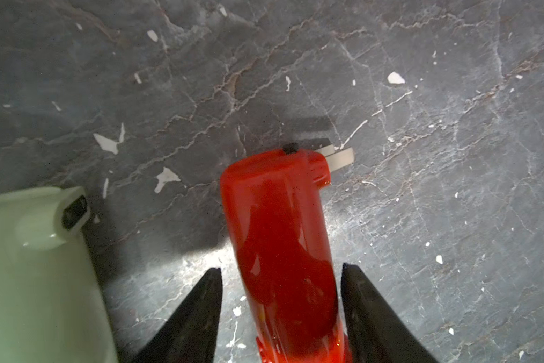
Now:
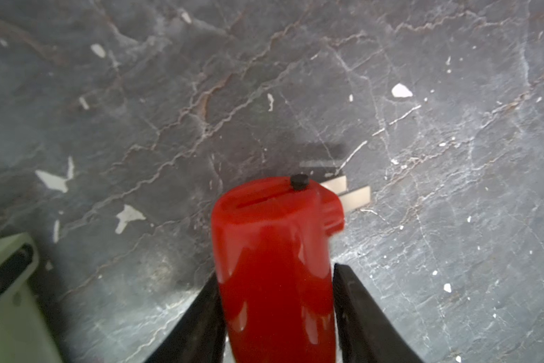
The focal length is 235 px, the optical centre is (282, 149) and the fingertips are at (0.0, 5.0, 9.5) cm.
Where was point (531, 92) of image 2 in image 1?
[504, 83]
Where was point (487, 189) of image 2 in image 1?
[471, 167]
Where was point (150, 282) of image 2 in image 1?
[180, 239]
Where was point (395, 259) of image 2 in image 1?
[392, 229]
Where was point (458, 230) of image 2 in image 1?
[447, 205]
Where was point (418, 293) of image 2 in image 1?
[413, 263]
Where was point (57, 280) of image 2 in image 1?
[102, 234]
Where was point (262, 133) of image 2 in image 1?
[280, 109]
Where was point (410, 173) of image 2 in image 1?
[404, 150]
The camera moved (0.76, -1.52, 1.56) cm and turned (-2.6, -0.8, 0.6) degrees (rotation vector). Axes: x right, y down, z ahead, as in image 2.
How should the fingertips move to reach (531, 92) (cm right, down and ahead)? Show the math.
Match in image 1: (504, 83)
Lens distortion: small
Corrected for the turn = (504, 83) rotated by (2.6, 0.8, -0.6) degrees = (513, 68)
Shift in y = 68 - 92 = -24 px
Pixels from centre = 68 - 149 = -81 px
Depth = (focal length · move down - pixels from centre · move ahead) / shift = (235 · (-1.52) - (-81) · 1.56) / (-24) = (-357.2 - (-126.36)) / (-24) = -230.84 / (-24) = 9.6 cm
Right of the camera = (x - centre x) · depth / focal length = (531 - 282) · 9.6 / 235 = 10.2 cm
Down from the camera = (y - centre y) · depth / focal length = (92 - 149) · 9.6 / 235 = -2.3 cm
From the fingertips = (right, down, depth) - fingertips = (10.2, -2.3, 9.6) - (0.0, 5.0, 9.5) = (10.2, -7.3, 0.1) cm
If I closed now, would that point be between the fingertips? no
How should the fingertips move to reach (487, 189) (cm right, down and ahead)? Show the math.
Match in image 1: (471, 167)
Lens distortion: small
Corrected for the turn = (471, 167) rotated by (2.6, 0.8, -0.6) degrees = (476, 154)
Shift in y = 154 - 189 = -35 px
Pixels from centre = 154 - 149 = 5 px
Depth = (focal length · move down - pixels from centre · move ahead) / shift = (235 · (-1.52) - 5 · 1.56) / (-35) = (-357.2 - 7.8) / (-35) = -365 / (-35) = 10.4 cm
Right of the camera = (x - centre x) · depth / focal length = (487 - 282) · 10.4 / 235 = 9.1 cm
Down from the camera = (y - centre y) · depth / focal length = (189 - 149) · 10.4 / 235 = 1.8 cm
From the fingertips = (right, down, depth) - fingertips = (9.1, 1.8, 10.4) - (0.0, 5.0, 9.5) = (9.1, -3.2, 0.9) cm
If I closed now, would that point be between the fingertips? no
